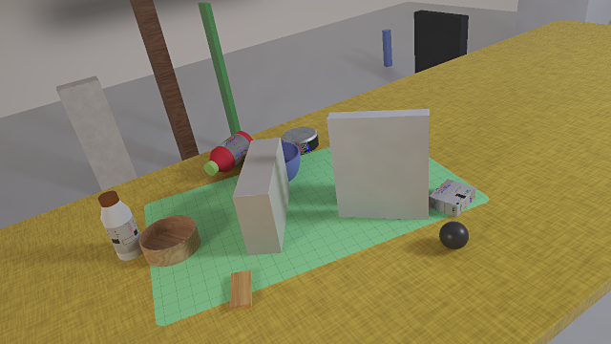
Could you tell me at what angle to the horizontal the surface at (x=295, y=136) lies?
approximately 0 degrees
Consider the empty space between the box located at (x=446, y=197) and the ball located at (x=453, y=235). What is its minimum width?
approximately 5.1 centimeters
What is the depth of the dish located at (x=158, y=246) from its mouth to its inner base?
approximately 2.8 centimeters
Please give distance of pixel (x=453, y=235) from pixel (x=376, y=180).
approximately 14.9 centimeters
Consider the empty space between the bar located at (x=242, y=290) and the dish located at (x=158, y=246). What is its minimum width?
approximately 10.2 centimeters
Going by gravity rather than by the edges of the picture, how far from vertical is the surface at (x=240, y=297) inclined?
approximately 90 degrees
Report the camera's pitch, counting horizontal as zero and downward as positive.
approximately 30 degrees
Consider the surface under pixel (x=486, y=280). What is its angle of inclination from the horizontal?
approximately 0 degrees
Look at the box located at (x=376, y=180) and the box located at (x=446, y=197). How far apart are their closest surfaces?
approximately 1.1 centimeters
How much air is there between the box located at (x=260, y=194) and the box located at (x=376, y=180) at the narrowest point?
approximately 9.7 centimeters
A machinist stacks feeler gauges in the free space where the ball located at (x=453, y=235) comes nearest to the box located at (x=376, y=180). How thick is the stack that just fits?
approximately 5.1 centimeters
